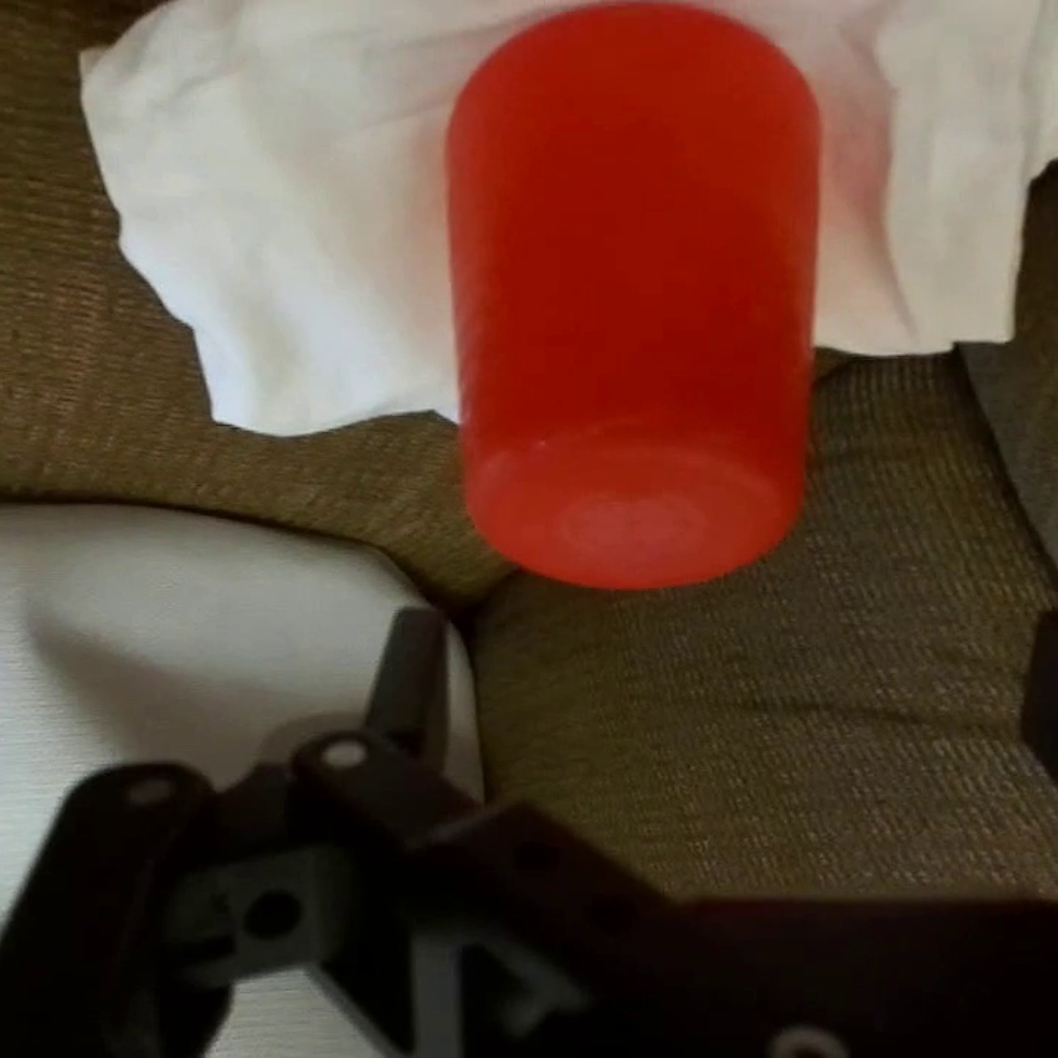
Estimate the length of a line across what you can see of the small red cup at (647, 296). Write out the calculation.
Physical size ~ 6.2 cm
Opposite edges: (453, 296), (811, 296)
Size in pixels = 811 - 453 = 358 px
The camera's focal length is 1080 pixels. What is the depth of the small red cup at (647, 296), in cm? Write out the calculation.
Depth = focal length * physical size / size in pixels = 1080 * 6.2 / 358 = 18.7 cm
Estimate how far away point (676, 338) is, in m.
0.17
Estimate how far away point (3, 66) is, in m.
0.22
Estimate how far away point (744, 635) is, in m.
0.38
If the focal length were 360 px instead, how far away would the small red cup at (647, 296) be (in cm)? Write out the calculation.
Depth = focal length * physical size / size in pixels = 360 * 6.2 / 358 = 6.2 cm
